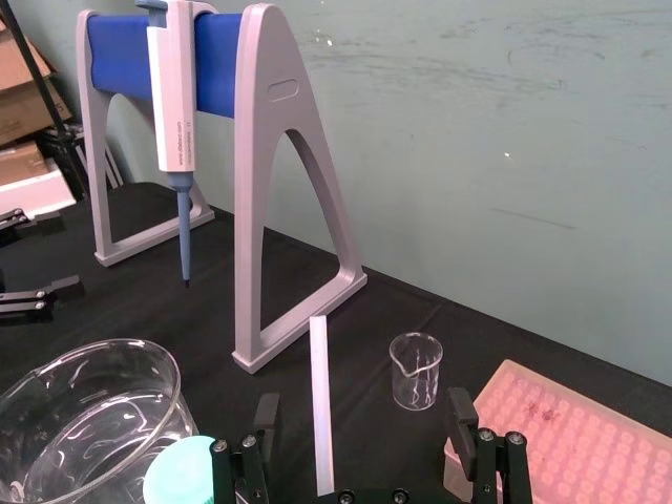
**Question:** i need the depth for the pink tip box at [567, 431]
Report lengths in cm.
**Answer:** 24.3 cm

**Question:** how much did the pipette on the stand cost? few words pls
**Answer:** Can't tell from the photo.

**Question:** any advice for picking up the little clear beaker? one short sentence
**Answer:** Grip it gently around the sides so it doesn't crack or tip over.

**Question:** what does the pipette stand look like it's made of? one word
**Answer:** Plastic

